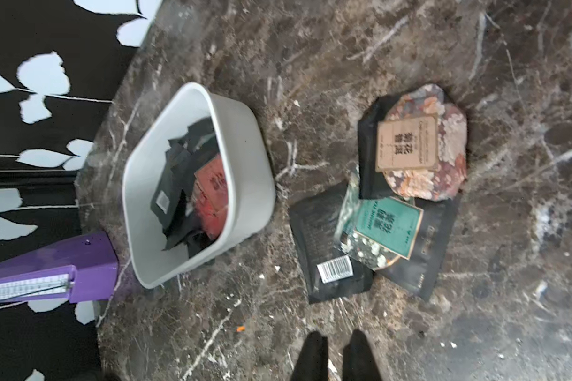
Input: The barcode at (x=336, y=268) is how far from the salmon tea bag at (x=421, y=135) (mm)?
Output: ~135 mm
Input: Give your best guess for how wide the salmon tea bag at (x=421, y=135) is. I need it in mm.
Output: ~65 mm
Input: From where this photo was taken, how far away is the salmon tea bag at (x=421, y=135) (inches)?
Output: ~9.0 in
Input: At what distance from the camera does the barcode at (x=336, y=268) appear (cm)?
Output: ~28.4 cm
